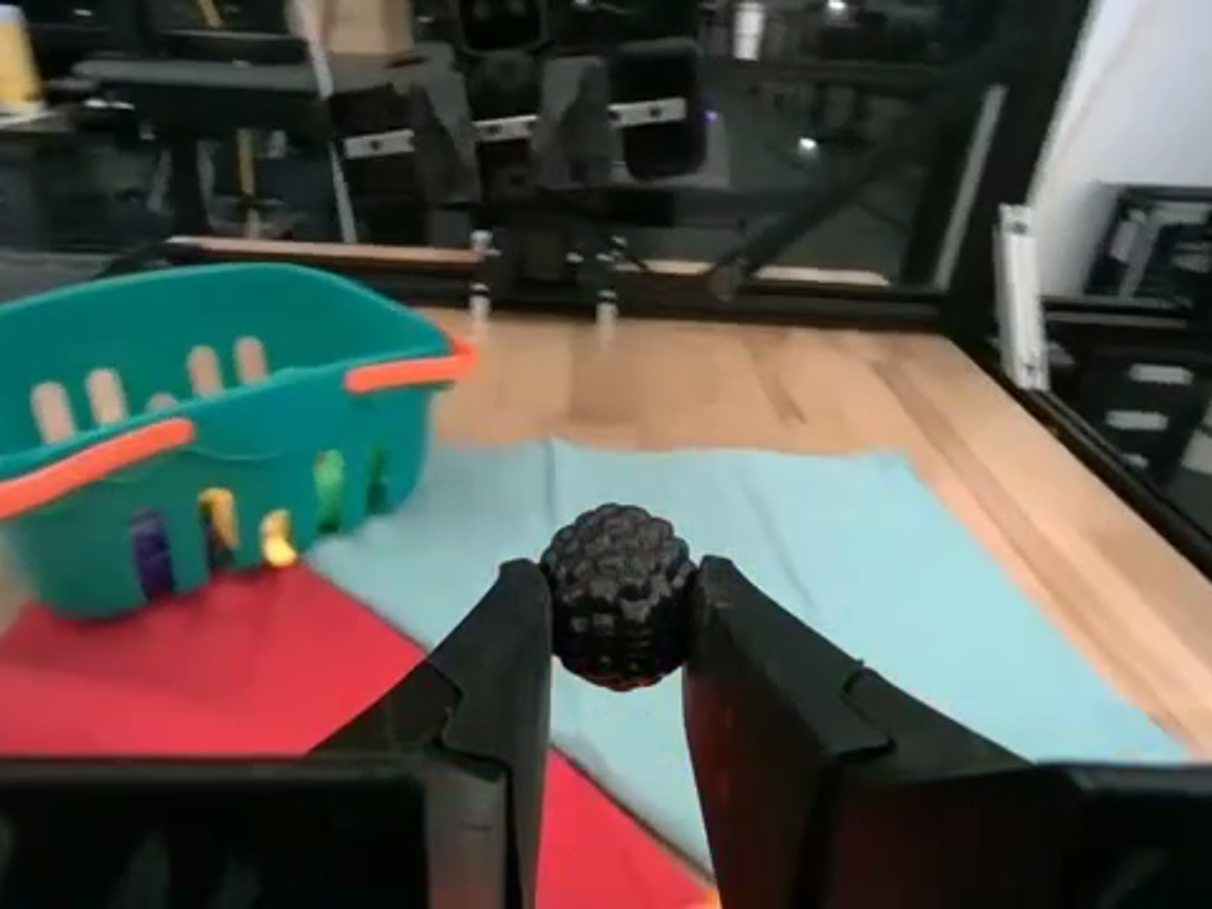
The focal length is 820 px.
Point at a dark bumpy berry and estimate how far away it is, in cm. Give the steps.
Pixel: (617, 594)
Opposite edges: (609, 503), (637, 688)
Size in the image = sqrt((637 - 609)**2 + (688 - 503)**2) = 187 px
Real size ~ 2.4 cm
Distance = focal length * real size / size in the image = 820 * 2.4 / 187 = 10.5 cm
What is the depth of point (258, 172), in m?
2.388
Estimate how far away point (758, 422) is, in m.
0.531
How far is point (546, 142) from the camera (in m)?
0.357
